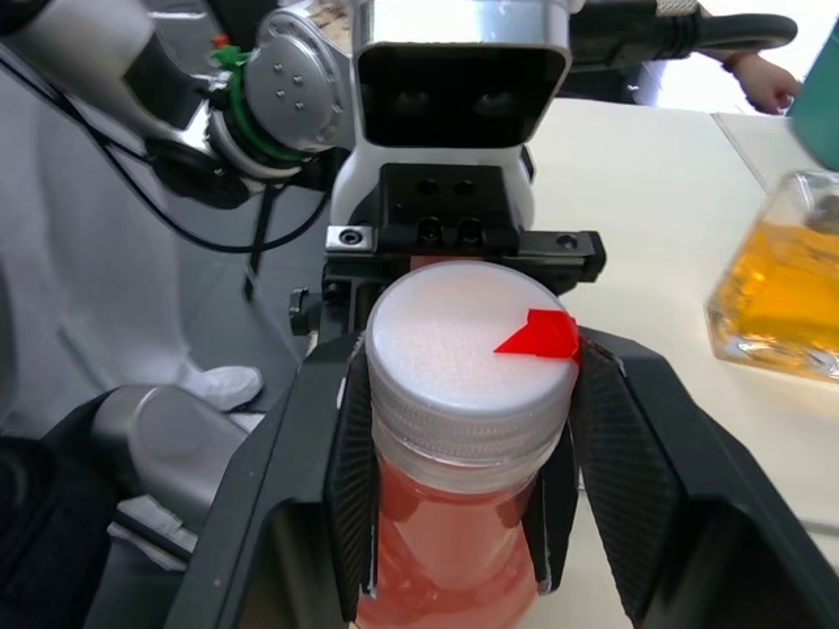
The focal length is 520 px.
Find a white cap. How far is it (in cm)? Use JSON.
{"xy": [467, 416], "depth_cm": 7.9}
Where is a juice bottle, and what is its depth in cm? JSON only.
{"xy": [774, 307], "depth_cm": 30.0}
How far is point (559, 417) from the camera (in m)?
0.087
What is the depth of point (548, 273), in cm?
13.7
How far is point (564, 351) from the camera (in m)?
0.087
